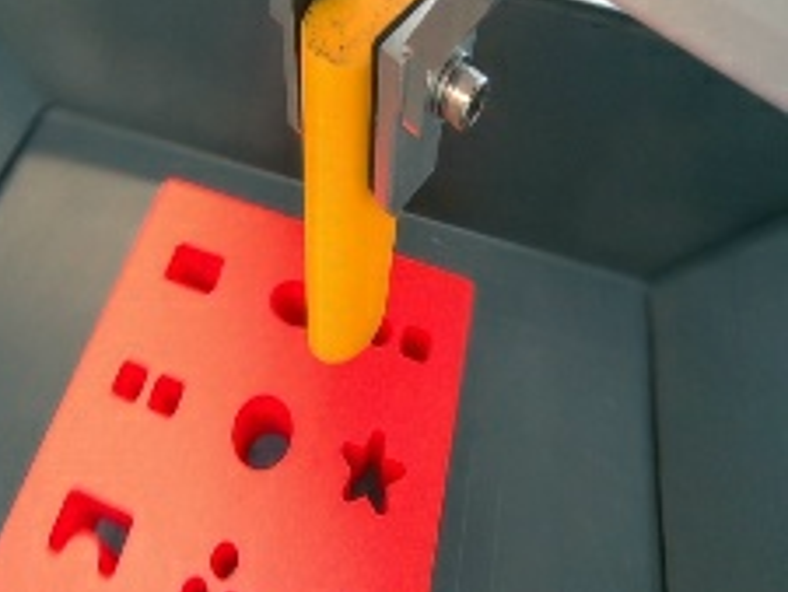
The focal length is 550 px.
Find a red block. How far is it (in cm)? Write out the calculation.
Location: (211, 506)
Opposite edges: (63, 403), (437, 532)
Apparent span = √((437 - 63)² + (532 - 403)²) = 396 px
Actual span ≈ 22.6 cm
Depth = focal length × actual span / apparent span = 550 × 22.6 / 396 = 31.4 cm
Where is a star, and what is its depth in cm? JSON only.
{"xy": [372, 474], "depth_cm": 34.0}
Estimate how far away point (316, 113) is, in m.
0.128
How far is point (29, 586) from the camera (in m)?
0.283
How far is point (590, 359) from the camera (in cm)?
39.7
